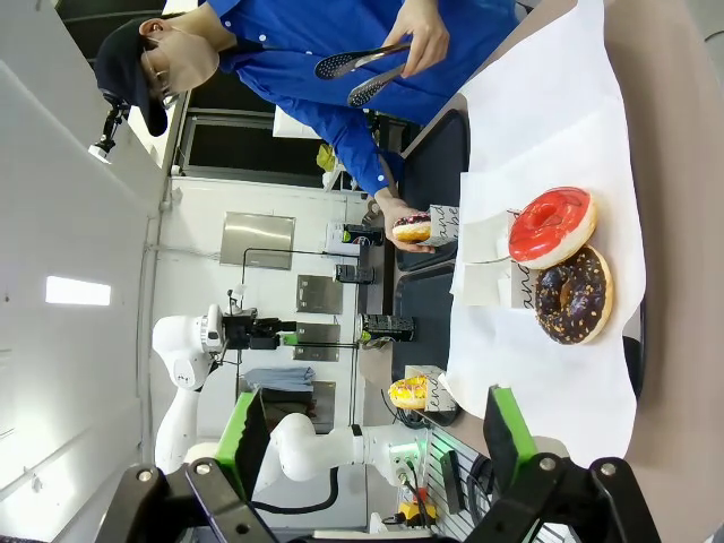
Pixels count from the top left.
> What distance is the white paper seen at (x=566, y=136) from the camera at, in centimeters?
Its depth is about 37.5 centimeters.
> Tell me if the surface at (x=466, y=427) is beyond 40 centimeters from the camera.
yes
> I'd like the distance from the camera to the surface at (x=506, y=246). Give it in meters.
Depth: 0.445 meters.
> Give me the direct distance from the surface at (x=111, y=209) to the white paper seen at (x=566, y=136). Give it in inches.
Estimated: 162.5 inches.
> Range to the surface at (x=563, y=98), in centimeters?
The surface at (x=563, y=98) sits about 37.8 centimeters away.
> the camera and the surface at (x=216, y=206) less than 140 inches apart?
no
